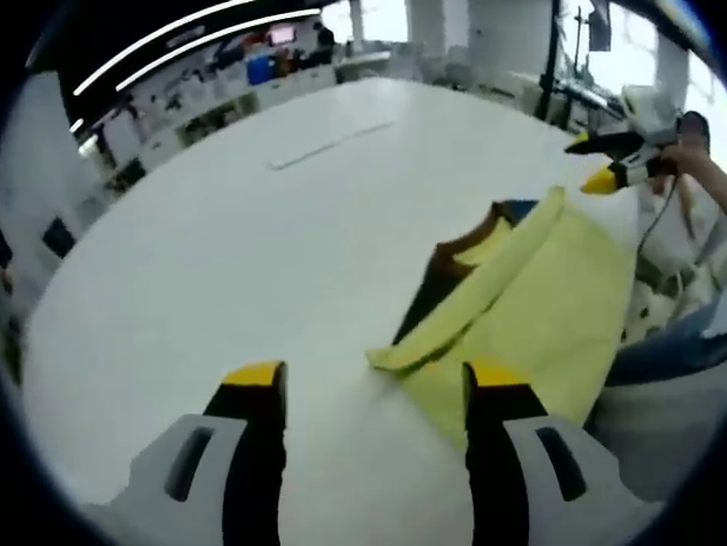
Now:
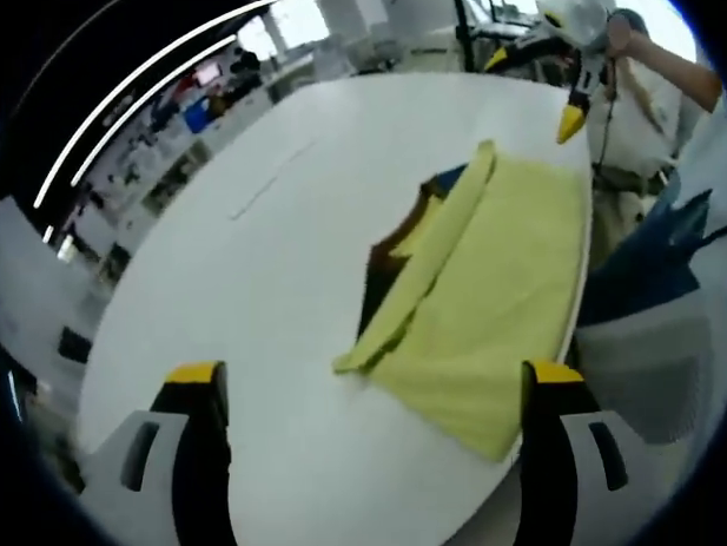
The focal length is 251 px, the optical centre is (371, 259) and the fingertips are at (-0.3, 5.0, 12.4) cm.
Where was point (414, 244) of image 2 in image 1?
[479, 257]
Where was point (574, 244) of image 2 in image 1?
[620, 308]
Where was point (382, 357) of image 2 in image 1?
[424, 365]
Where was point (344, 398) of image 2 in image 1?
[370, 397]
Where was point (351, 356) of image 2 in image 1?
[390, 354]
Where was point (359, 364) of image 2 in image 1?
[402, 366]
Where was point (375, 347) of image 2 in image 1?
[423, 351]
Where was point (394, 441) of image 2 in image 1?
[411, 461]
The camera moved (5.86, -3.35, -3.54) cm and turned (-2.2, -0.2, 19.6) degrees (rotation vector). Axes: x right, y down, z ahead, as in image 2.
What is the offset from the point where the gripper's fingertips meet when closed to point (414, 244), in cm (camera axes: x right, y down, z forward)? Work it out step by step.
In image 1: (479, 257)
Lens distortion: too large to triangulate
Estimated depth ≈ 28.7 cm
Right of the camera = (x − centre x) × depth / focal length = (414 − 371) × 28.7 / 251 = 4.9 cm
Down from the camera = (y − centre y) × depth / focal length = (244 − 259) × 28.7 / 251 = -1.7 cm
Offset = (right, down, depth) − fingertips = (4.9, -1.7, 28.7) − (-0.3, 5.0, 12.4) = (5.2, -6.7, 16.3) cm
Would the fingertips close on that exact spot? no
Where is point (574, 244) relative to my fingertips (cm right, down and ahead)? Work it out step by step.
In image 1: (620, 308)
Lens distortion: too large to triangulate
Estimated depth ≈ 21.2 cm
Right of the camera ≈ 22.6 cm
Down from the camera ≈ -1.7 cm
Offset = (right, down, depth) − fingertips = (22.6, -1.7, 21.2) − (-0.3, 5.0, 12.4) = (22.9, -6.7, 8.8) cm
Would the fingertips close on that exact spot? no
